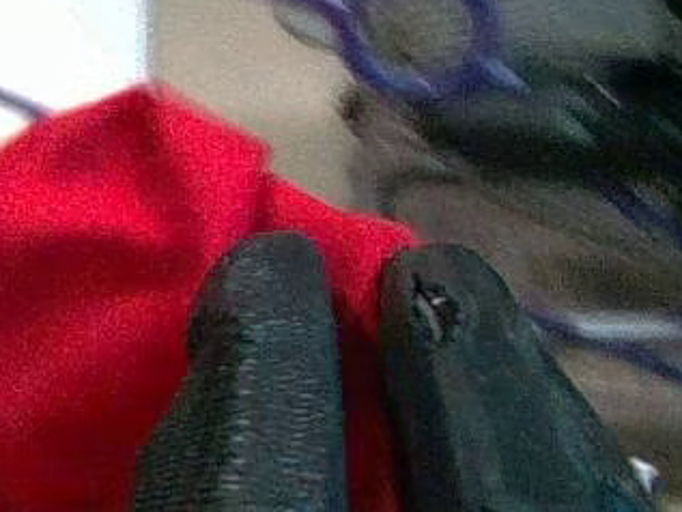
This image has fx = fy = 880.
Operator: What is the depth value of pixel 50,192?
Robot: About 103 mm
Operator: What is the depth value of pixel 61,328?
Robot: About 102 mm
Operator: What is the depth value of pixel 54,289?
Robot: About 102 mm
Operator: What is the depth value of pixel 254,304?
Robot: About 76 mm
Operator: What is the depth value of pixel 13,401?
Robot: About 104 mm
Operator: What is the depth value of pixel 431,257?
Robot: About 88 mm
